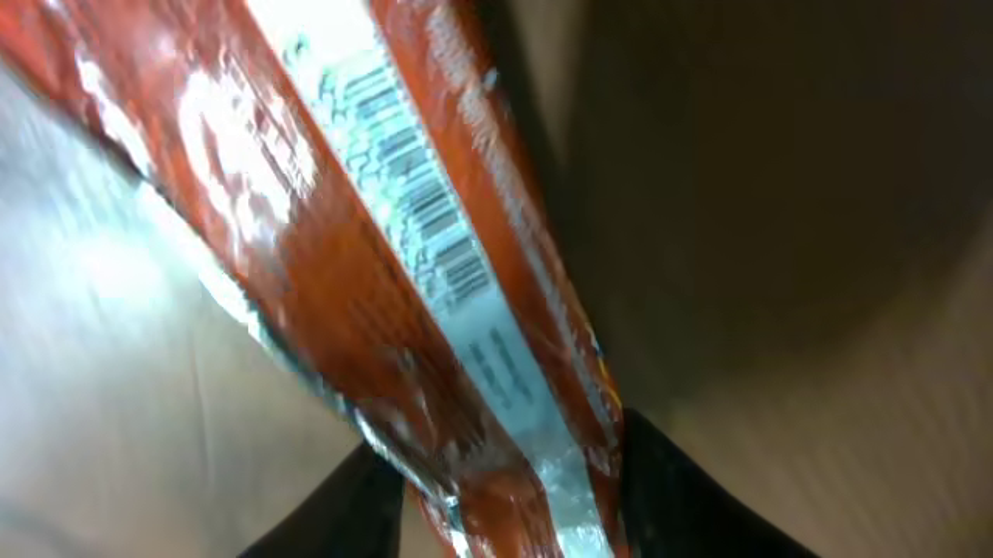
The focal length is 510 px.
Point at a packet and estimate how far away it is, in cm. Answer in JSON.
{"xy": [388, 279], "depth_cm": 6.6}
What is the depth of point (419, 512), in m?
0.109
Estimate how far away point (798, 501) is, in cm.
13.1
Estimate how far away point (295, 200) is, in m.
0.061
